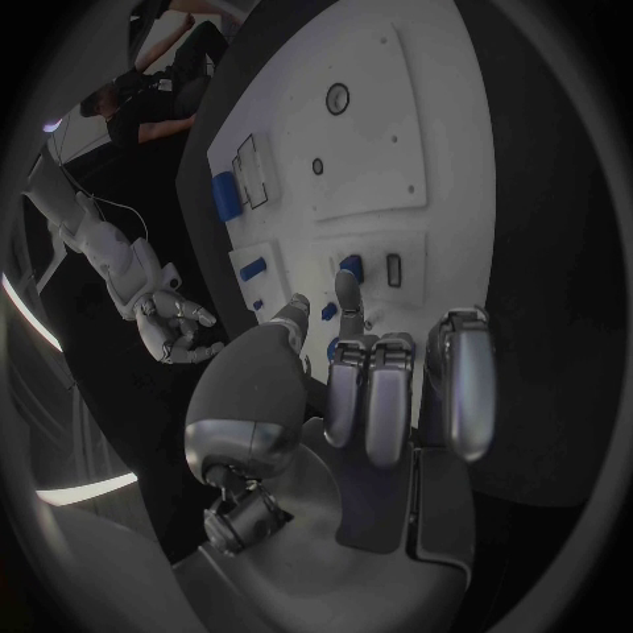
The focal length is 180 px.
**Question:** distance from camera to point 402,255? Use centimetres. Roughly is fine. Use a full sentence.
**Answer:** Relative to the camera, point 402,255 sits at a depth of 13 centimetres.

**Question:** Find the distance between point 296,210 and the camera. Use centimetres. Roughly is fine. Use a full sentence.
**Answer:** The distance from the camera to point 296,210 is 19 centimetres.

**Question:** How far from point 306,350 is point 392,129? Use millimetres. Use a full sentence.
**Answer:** Point 306,350 lies at a distance from point 392,129 of about 277 millimetres.

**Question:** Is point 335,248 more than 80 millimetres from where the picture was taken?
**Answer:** Yes.

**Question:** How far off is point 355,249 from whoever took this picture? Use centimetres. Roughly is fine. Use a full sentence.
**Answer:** The z-distance from the camera to point 355,249 is 16 centimetres.

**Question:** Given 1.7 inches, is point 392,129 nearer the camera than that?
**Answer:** No.

